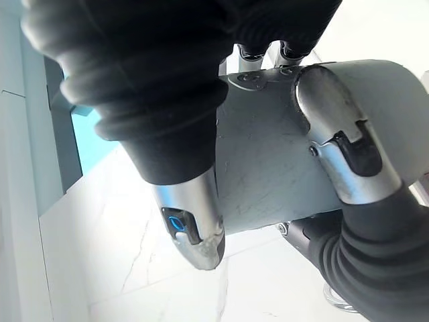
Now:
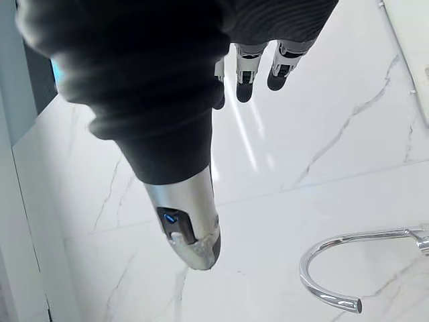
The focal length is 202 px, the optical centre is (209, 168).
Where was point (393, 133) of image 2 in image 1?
hidden
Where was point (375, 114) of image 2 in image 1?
hidden
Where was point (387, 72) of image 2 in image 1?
hidden
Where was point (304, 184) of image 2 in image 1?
hidden
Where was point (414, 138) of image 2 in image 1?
hidden
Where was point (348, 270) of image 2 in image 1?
hidden
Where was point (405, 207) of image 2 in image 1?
hidden
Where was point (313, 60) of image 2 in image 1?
hidden
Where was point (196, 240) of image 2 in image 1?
on the gripper
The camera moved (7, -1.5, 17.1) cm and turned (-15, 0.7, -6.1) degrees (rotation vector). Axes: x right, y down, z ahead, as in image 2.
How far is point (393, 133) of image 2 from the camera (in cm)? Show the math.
Match in image 1: hidden, so can't triangulate
Depth ≈ 46.5 cm
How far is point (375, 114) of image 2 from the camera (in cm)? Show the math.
Match in image 1: hidden, so can't triangulate
Depth ≈ 48.0 cm
